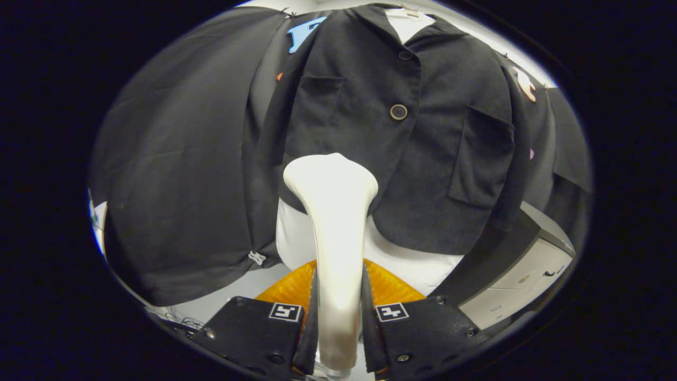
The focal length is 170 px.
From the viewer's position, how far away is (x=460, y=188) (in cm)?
18.9

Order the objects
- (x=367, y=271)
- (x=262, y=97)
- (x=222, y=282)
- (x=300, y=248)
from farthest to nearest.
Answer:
(x=222, y=282), (x=262, y=97), (x=300, y=248), (x=367, y=271)

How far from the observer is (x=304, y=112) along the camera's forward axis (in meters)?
0.223

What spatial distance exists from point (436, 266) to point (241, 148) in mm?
910

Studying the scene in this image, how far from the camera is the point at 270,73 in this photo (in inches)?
23.07

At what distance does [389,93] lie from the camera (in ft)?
0.614

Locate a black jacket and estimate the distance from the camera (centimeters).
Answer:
(401, 137), 19.6 centimeters

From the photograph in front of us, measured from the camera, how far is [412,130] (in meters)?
0.195

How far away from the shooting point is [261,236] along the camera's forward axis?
1010mm

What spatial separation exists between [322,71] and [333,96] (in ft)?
0.218

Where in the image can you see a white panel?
[412,264]

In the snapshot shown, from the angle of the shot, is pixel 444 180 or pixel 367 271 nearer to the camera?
pixel 367 271

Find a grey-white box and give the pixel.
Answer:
[524,280]

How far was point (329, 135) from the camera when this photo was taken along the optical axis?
0.218 metres

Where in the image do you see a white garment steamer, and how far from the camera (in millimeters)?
[332,223], 132 millimeters

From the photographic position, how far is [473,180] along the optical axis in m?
0.181

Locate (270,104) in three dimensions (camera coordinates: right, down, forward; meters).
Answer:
(-0.129, -0.179, 0.242)

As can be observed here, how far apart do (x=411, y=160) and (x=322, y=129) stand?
12.8cm

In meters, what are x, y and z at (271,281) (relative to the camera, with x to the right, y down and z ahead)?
(-0.508, 0.712, 0.964)

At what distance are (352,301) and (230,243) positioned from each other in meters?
1.077

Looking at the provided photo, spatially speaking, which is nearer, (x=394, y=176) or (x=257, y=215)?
(x=394, y=176)
